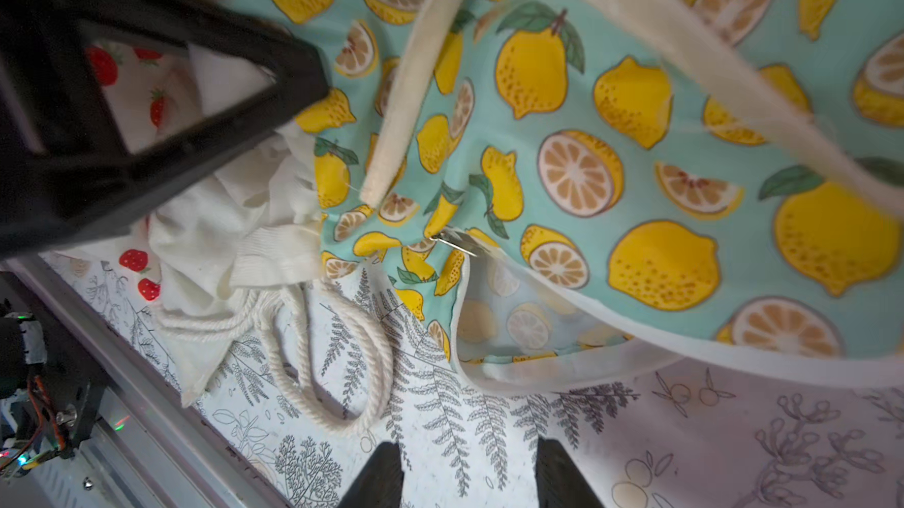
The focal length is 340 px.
Query: Viewing the camera frame through a mirror by mistake, on which side of the gripper would the cream strap @ (643, 9) seem to be, left or right?
Result: Left
Query: Are both of these false from the camera's view: 'the cream strap @ (643, 9) is right of the gripper' and 'the gripper is left of the cream strap @ (643, 9)'?
Result: No
